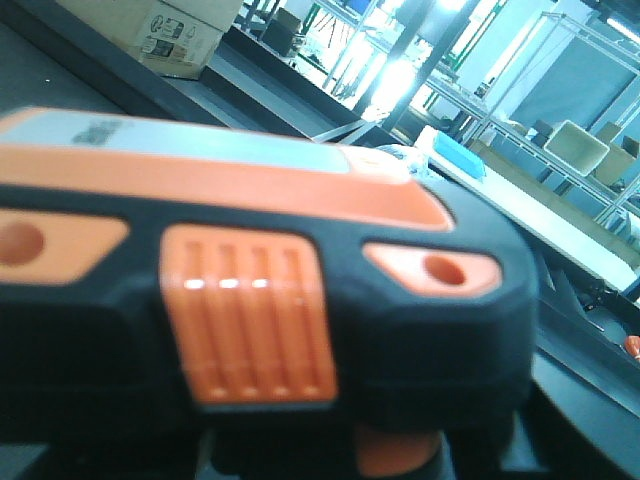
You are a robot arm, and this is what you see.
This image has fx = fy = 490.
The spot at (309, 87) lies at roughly 169 centimetres from the camera.
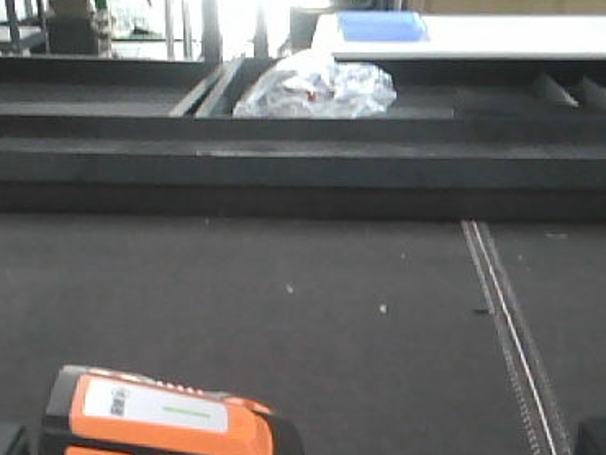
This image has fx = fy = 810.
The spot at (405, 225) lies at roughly 92 centimetres from the camera.
